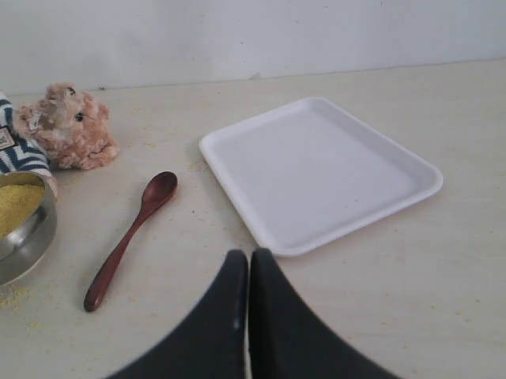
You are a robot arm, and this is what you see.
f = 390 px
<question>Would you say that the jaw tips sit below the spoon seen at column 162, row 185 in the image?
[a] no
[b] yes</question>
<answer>b</answer>
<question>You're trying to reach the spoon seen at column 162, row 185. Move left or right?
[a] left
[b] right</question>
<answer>a</answer>
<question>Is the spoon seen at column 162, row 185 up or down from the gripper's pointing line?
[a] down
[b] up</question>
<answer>a</answer>
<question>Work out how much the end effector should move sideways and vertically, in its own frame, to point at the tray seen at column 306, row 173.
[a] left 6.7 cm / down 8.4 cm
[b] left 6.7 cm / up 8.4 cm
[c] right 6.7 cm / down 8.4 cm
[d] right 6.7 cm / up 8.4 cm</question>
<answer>c</answer>
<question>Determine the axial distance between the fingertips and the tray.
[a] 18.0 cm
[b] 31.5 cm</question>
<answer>b</answer>
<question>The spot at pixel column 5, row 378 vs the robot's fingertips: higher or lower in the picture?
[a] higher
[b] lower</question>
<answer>b</answer>
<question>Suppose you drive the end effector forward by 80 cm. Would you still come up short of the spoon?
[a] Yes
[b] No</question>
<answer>b</answer>
